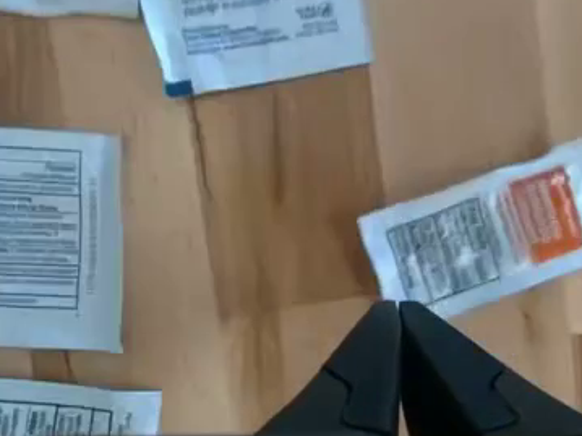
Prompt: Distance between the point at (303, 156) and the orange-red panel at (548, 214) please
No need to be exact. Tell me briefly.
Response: Close to 6 cm.

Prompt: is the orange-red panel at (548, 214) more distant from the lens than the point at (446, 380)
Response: Yes

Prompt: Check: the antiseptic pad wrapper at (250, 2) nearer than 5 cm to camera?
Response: No

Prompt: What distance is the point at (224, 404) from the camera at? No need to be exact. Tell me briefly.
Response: Around 13 cm.

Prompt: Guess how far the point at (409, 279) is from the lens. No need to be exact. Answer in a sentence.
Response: It's about 13 cm away.

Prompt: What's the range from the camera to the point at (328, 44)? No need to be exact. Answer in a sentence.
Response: The camera is 13 cm from the point at (328, 44).

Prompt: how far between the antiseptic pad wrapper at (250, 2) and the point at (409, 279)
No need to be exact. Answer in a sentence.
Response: I'd say 8 cm.

